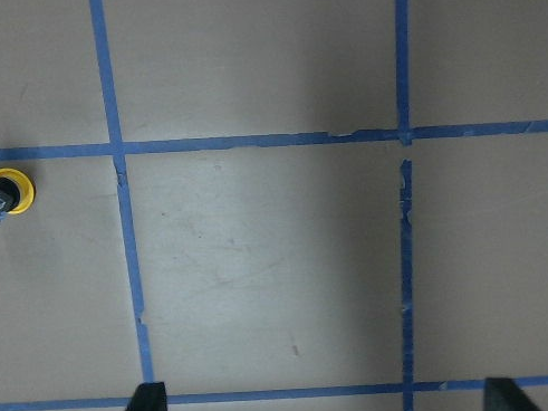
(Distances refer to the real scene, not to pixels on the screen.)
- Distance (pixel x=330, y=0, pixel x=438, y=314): 287 millimeters
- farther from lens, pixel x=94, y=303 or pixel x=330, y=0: pixel x=94, y=303
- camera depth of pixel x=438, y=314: 469 millimeters
